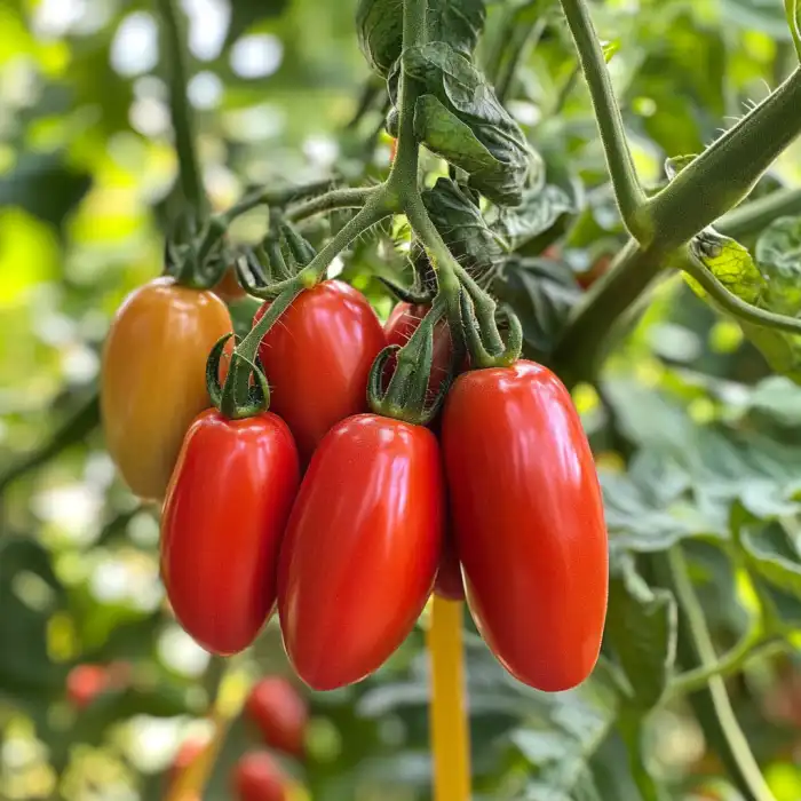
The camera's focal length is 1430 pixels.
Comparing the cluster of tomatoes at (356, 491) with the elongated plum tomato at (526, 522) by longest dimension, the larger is the cluster of tomatoes.
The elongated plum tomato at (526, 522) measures 27 mm across.
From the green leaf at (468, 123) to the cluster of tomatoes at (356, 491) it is 70 mm.
